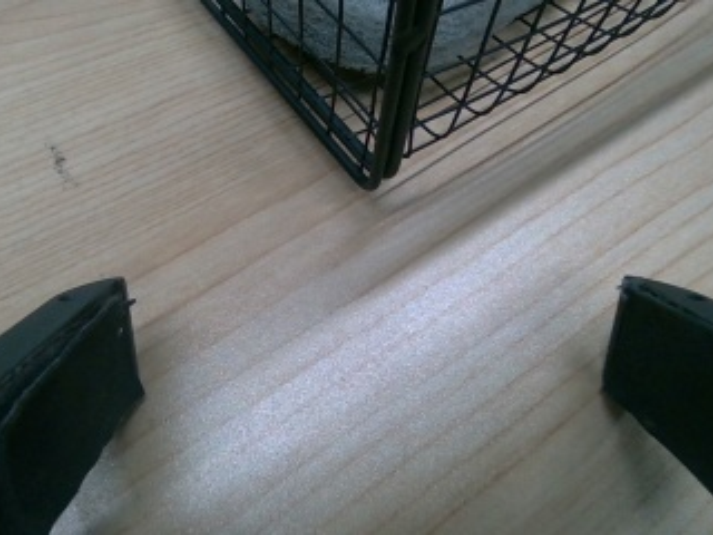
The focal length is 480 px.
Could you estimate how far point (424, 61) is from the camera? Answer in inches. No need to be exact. The camera is 3 inches from point (424, 61).
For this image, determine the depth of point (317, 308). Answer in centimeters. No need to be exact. 10 centimeters or so.
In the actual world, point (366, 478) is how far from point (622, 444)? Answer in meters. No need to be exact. Just about 0.05 meters.
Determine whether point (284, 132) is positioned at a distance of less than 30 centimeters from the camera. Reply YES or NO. YES
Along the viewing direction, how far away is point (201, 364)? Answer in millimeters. Approximately 97 millimeters.
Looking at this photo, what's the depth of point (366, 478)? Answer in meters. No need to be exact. Point (366, 478) sits about 0.09 meters away.
